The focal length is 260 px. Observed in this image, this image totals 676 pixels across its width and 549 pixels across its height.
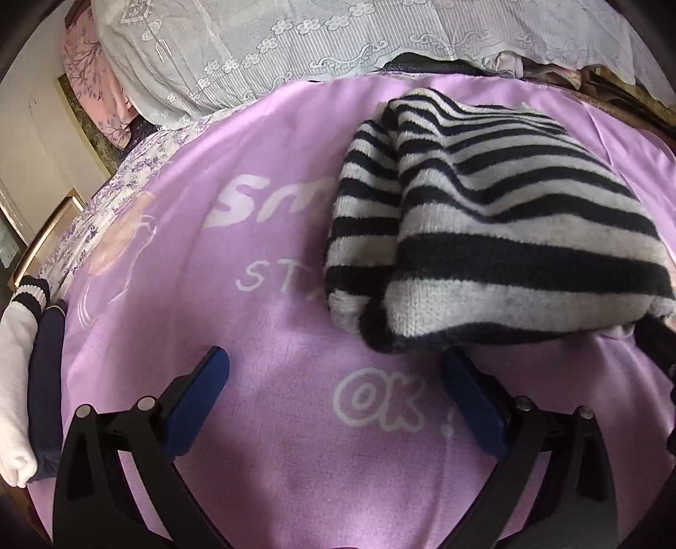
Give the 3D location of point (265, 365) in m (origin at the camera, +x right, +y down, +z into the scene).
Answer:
(-0.031, 0.039, 0.109)

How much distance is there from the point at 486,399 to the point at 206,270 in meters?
0.15

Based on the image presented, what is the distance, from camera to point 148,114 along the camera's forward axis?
2.037 feet

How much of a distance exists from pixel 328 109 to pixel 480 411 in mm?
315

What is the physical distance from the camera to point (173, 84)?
1.640ft

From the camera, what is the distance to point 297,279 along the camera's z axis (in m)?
0.13

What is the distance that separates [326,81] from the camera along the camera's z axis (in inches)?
13.67

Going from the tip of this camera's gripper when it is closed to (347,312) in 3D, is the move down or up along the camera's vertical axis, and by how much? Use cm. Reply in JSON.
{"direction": "up", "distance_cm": 2.1}

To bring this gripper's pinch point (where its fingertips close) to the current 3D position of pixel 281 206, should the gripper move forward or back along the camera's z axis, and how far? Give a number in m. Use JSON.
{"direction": "forward", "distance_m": 0.032}

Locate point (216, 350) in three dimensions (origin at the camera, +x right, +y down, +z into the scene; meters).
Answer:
(-0.050, 0.031, 0.099)

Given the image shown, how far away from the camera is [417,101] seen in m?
0.15

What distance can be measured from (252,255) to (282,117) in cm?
24.9

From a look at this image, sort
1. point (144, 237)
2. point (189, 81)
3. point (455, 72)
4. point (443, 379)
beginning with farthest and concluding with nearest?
1. point (189, 81)
2. point (455, 72)
3. point (144, 237)
4. point (443, 379)

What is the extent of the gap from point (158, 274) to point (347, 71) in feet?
1.82

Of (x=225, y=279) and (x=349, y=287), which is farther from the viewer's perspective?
(x=225, y=279)

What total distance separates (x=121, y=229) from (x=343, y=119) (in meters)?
0.29

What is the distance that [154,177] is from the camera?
30.5 cm

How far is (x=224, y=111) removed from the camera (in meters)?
0.48

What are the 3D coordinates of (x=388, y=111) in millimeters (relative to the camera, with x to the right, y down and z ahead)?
(40, -124, 163)

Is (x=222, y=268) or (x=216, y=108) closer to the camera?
(x=222, y=268)

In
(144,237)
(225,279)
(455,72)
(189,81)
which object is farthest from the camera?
(189,81)

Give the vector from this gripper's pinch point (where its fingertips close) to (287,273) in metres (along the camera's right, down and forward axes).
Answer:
(-0.024, -0.037, 0.002)

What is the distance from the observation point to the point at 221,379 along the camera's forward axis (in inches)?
3.90

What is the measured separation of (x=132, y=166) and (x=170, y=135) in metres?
0.16

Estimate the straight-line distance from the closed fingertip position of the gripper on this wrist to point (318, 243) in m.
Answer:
0.06

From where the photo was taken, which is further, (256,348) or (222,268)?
(222,268)

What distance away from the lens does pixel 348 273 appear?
0.10 metres
